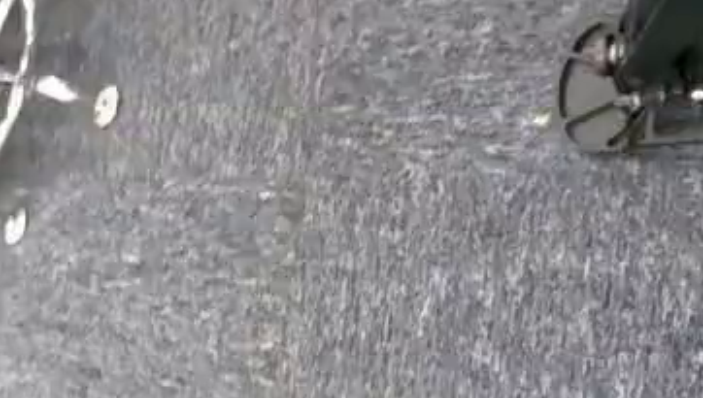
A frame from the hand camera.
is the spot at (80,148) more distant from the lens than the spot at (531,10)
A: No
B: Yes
B: Yes
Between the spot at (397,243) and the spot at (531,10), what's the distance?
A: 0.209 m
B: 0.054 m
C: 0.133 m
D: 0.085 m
A: 0.209 m
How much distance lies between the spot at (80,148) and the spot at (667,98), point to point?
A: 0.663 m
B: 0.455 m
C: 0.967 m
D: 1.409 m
A: 0.663 m
